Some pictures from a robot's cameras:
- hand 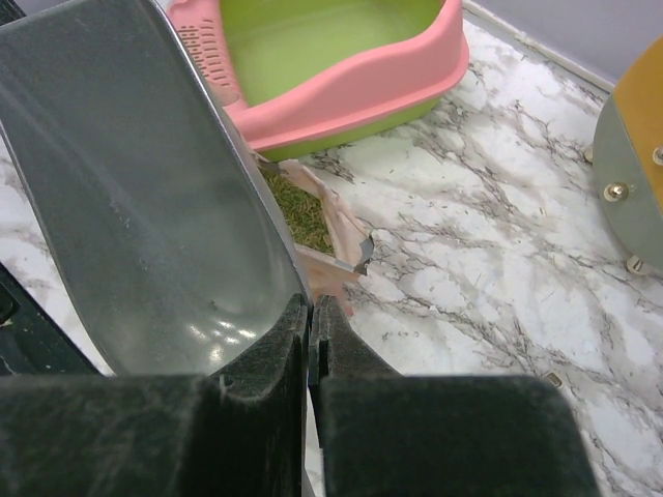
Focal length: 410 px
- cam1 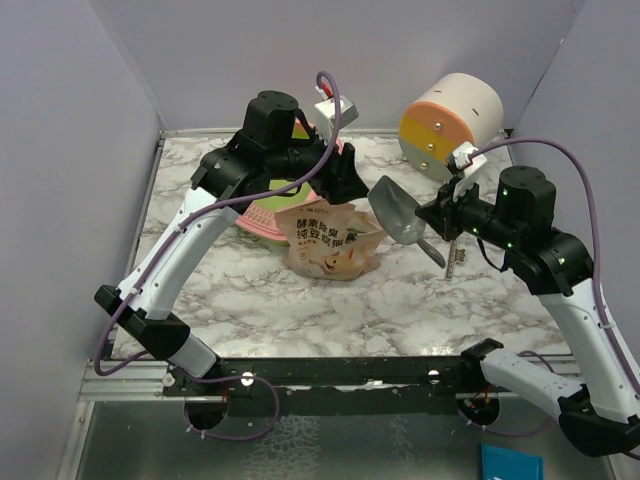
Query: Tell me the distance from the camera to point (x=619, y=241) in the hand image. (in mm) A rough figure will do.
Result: 497
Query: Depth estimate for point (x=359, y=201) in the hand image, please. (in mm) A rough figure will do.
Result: 527
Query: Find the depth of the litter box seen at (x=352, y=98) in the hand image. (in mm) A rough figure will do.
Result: 453
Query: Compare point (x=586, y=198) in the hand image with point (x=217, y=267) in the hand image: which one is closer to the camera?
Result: point (x=217, y=267) in the hand image
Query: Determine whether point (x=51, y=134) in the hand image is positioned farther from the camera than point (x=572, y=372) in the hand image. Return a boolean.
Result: false
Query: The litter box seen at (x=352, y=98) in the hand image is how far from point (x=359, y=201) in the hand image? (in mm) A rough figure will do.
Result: 129
